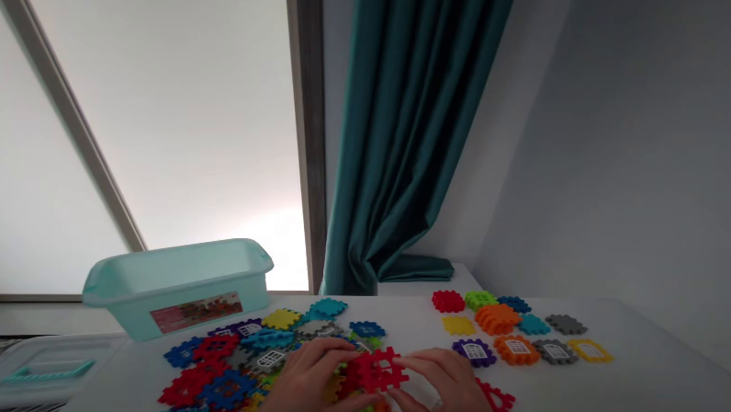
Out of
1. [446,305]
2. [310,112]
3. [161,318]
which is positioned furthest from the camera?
[310,112]

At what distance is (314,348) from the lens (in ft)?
0.921

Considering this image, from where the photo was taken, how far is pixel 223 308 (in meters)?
0.455

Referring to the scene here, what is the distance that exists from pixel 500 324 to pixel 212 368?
438 mm

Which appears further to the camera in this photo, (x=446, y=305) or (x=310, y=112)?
(x=310, y=112)

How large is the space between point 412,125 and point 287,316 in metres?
0.744

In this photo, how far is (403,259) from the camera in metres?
1.199

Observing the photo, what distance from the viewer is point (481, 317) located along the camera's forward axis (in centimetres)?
46.2

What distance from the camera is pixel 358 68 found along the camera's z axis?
793 millimetres

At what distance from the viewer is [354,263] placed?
1.120 meters

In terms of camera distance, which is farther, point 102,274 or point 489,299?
point 489,299

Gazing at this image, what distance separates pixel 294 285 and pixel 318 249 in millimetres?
433

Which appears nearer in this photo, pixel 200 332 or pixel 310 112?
pixel 200 332

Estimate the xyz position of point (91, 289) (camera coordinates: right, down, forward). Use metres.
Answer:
(-0.372, 0.151, 0.385)

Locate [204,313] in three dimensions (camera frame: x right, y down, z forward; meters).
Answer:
(-0.259, 0.229, 0.439)

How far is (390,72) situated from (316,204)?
23.32 inches

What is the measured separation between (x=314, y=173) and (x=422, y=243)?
0.565m

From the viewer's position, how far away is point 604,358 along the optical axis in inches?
15.31

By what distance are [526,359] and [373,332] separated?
0.233 metres

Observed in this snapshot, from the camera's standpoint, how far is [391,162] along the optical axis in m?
0.913

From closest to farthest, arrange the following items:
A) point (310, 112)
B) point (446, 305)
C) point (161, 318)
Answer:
point (161, 318)
point (446, 305)
point (310, 112)

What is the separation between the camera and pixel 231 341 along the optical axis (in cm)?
39.4

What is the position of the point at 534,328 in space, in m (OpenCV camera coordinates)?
(0.300, 0.286, 0.456)
